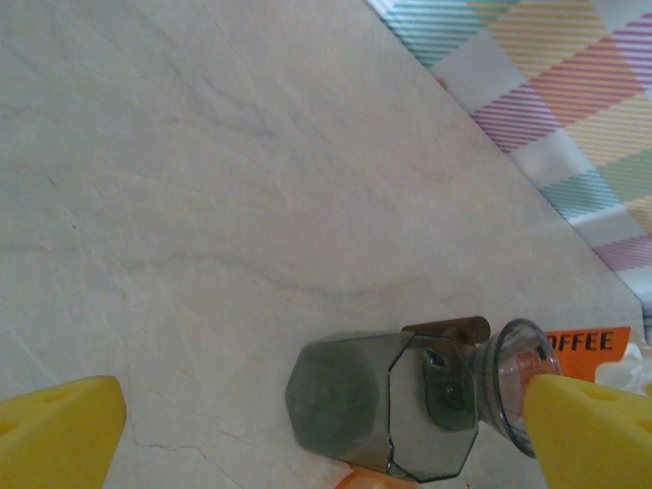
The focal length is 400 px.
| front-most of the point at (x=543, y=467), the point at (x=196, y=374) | the point at (x=543, y=467) |
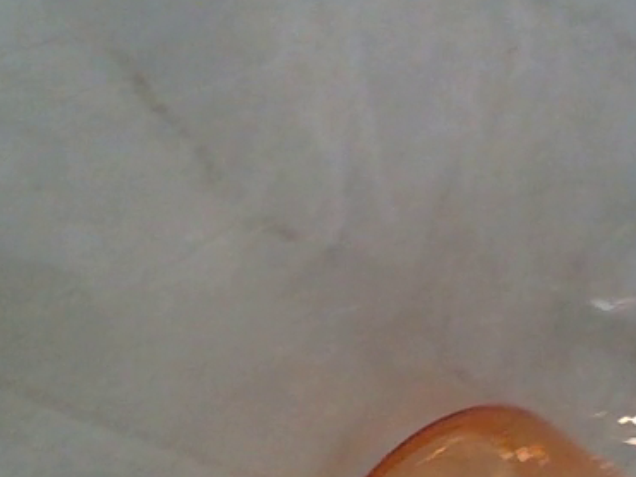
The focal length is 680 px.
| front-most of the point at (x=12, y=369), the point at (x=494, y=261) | the point at (x=12, y=369) |
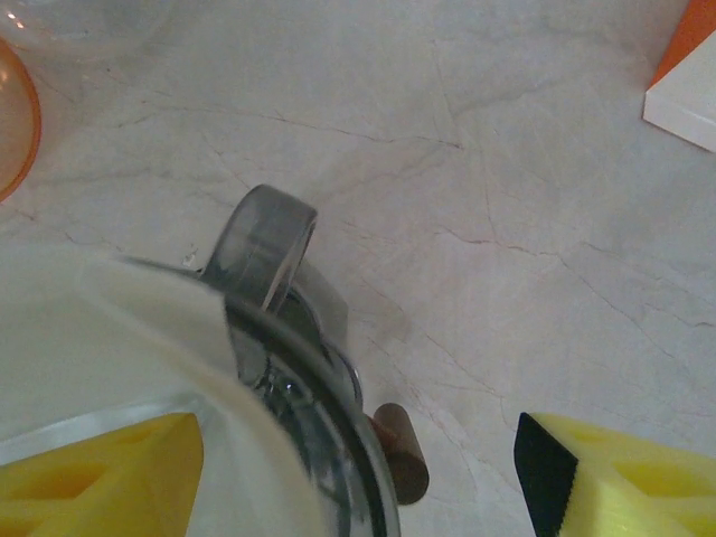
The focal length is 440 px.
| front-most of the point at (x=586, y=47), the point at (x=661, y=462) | the point at (x=661, y=462) |
